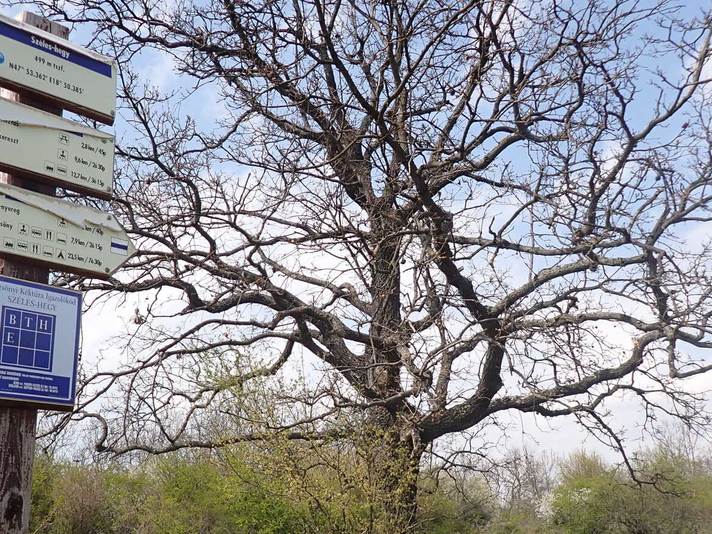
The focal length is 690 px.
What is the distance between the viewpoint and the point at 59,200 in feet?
9.10

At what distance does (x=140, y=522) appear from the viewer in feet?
29.3

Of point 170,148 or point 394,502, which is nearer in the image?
point 394,502

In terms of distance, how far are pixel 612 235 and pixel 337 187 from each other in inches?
133

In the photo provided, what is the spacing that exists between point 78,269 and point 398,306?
641 cm

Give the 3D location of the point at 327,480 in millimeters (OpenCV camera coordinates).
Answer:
(-318, 2366, 7581)

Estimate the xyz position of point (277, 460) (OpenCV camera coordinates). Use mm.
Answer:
(-852, 2092, 7356)

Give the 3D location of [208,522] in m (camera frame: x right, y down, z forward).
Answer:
(-1.92, 3.33, 8.72)

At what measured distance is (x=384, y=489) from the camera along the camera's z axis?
763 centimetres

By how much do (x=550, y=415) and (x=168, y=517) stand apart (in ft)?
17.1

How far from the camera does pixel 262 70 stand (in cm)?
863

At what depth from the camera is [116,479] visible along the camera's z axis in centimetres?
1175

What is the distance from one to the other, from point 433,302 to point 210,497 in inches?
147

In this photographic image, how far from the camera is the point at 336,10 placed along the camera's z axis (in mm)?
8532

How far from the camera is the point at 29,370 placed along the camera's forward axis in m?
2.53

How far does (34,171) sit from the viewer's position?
276 centimetres

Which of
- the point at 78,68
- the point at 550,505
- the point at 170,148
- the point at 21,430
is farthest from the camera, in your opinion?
the point at 550,505

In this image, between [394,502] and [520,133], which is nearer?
[394,502]

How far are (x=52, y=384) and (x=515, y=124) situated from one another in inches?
296

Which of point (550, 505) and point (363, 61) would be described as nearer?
point (363, 61)

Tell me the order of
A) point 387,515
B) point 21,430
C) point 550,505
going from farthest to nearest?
1. point 550,505
2. point 387,515
3. point 21,430

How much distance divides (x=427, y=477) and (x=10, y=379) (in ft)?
21.1

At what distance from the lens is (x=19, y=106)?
9.00 ft
